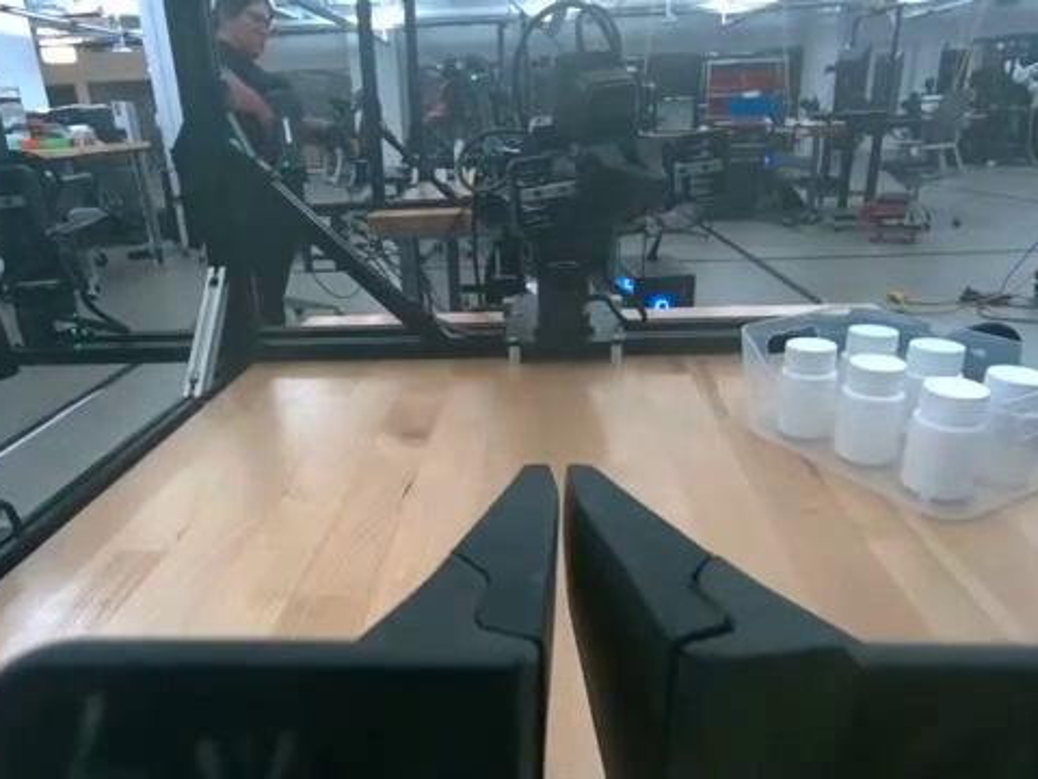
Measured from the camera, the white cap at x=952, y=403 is 43.1 cm away.
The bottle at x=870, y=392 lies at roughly 48.3 cm from the camera.
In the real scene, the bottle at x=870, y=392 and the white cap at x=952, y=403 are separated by 5.7 cm, point to point.
